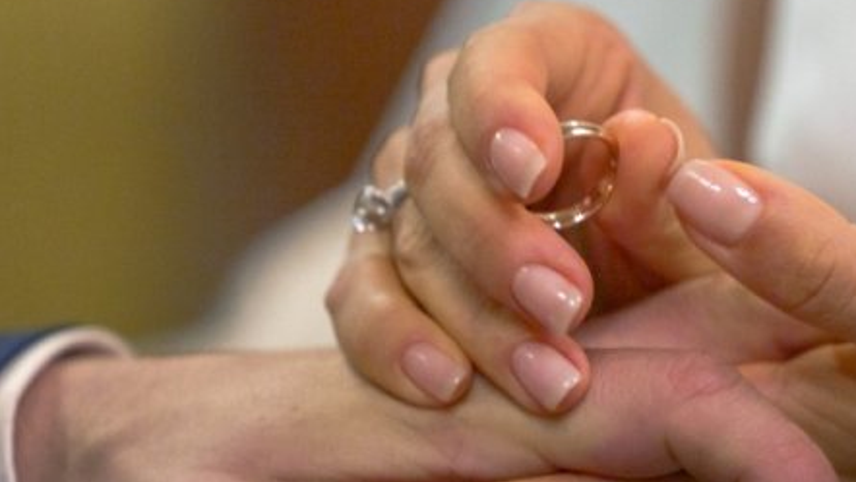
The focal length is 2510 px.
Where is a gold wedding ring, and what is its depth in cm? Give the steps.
Location: (591, 188)
Edges: (568, 229), (597, 124)
Size in the image = sqrt((597 - 568)^2 + (229 - 124)^2) = 109 px
True size: about 2.2 cm
Distance from the camera = focal length * true size / size in the image = 2510 * 2.2 / 109 = 50.7 cm
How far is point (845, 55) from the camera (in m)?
0.614
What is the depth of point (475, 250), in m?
0.487
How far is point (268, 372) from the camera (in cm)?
52.1
